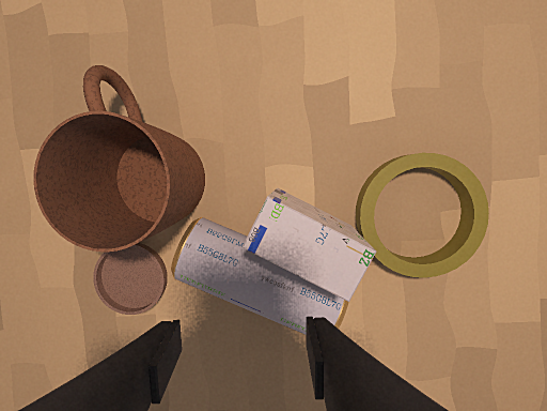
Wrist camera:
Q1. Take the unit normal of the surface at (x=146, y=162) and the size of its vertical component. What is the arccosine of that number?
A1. 0 deg.

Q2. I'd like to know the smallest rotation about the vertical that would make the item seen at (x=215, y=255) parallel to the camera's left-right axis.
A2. 22 deg.

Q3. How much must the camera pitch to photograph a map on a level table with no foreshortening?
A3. 6 deg.

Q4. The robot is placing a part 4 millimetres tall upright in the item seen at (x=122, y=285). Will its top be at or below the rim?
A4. Yes.

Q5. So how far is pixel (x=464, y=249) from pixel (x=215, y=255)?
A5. 191 millimetres.

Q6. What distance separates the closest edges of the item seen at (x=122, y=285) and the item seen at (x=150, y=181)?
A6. 20 millimetres.

